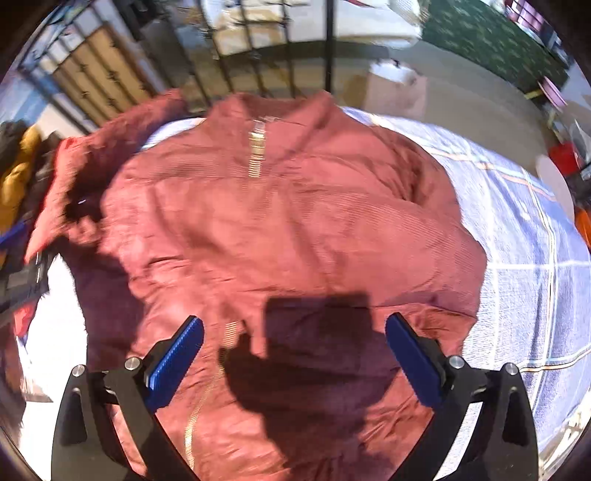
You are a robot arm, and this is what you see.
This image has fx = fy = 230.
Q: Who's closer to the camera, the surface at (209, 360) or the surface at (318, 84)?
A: the surface at (209, 360)
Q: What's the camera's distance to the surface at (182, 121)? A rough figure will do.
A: 10 inches
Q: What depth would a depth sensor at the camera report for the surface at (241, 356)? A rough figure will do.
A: 7 inches
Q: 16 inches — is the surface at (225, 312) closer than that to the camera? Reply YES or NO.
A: YES
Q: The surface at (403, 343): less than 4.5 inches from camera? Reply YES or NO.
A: YES
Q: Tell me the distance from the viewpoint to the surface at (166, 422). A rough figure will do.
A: 6 inches
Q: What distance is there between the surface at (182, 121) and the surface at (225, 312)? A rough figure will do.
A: 10 inches
